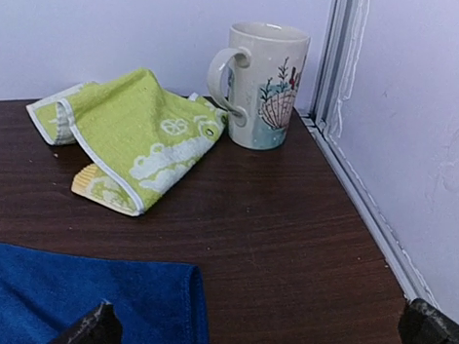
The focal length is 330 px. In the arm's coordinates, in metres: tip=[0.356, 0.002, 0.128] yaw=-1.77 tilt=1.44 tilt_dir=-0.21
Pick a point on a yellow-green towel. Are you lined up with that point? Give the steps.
Yellow-green towel: at (141, 133)
Spot straight below the gripper: below the picture
Gap right in the picture ≈ -0.117 m
Gap up in the picture ≈ 0.242 m
Picture right, in the arm's axes = (cos(yaw), sin(yaw)) = (cos(-1.77), sin(-1.77)) = (-0.198, -0.980)
Picture up, in the arm's axes = (-sin(yaw), cos(yaw)) = (0.980, -0.198)
Move = gap right * picture right + gap up * picture up = -0.117 * (-0.198, -0.980) + 0.242 * (0.980, -0.198) = (0.260, 0.067) m
Goal = tip + move = (0.356, 0.002) + (0.260, 0.067) = (0.616, 0.069) m
Length of the move = sqrt(0.260^2 + 0.067^2) = 0.268 m
Lined up (within 0.02 m)? 0.268 >= 0.02, so no
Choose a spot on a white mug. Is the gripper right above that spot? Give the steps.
White mug: at (263, 58)
Spot straight below the gripper: below the picture
Gap right in the picture ≈ 0.005 m
Gap up in the picture ≈ 0.280 m
Picture right, in the arm's axes = (cos(yaw), sin(yaw)) = (cos(-1.77), sin(-1.77)) = (-0.198, -0.980)
Picture up, in the arm's axes = (-sin(yaw), cos(yaw)) = (0.980, -0.198)
Move = gap right * picture right + gap up * picture up = 0.005 * (-0.198, -0.980) + 0.280 * (0.980, -0.198) = (0.273, -0.060) m
Goal = tip + move = (0.356, 0.002) + (0.273, -0.060) = (0.629, -0.058) m
Length of the move = sqrt(0.273^2 + (-0.060)^2) = 0.280 m
Lined up (within 0.02 m)? 0.280 >= 0.02, so no
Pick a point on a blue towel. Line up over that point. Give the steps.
Blue towel: at (12, 297)
Spot straight below the gripper: below the picture
Gap right in the picture ≈ -0.175 m
Gap up in the picture ≈ 0.046 m
Picture right, in the arm's axes = (cos(yaw), sin(yaw)) = (cos(-1.77), sin(-1.77)) = (-0.198, -0.980)
Picture up, in the arm's axes = (-sin(yaw), cos(yaw)) = (0.980, -0.198)
Move = gap right * picture right + gap up * picture up = -0.175 * (-0.198, -0.980) + 0.046 * (0.980, -0.198) = (0.080, 0.162) m
Goal = tip + move = (0.356, 0.002) + (0.080, 0.162) = (0.436, 0.164) m
Length of the move = sqrt(0.080^2 + 0.162^2) = 0.181 m
Lined up before the move (within 0.02 m)? 0.181 >= 0.02, so no
